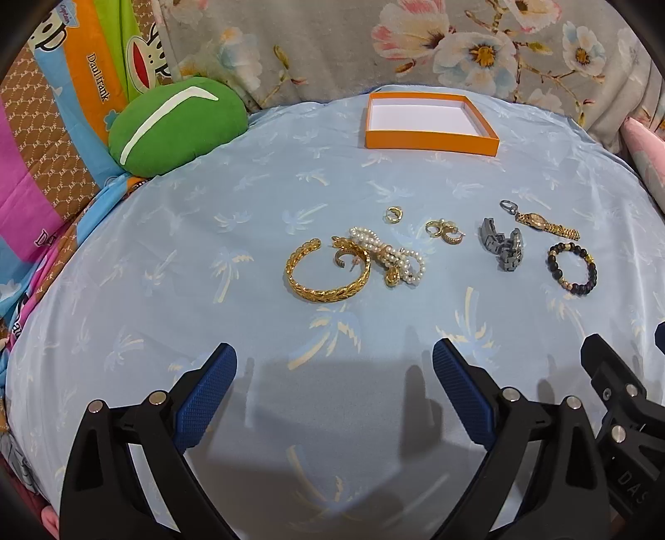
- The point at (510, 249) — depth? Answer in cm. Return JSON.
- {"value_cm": 16.1}
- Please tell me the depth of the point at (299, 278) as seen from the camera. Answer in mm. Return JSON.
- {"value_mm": 184}
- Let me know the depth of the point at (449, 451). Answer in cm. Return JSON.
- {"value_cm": 9.1}
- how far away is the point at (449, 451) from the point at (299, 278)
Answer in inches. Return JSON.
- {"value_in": 5.8}
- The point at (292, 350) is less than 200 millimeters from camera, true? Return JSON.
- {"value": true}
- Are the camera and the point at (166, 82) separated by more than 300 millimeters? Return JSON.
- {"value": true}
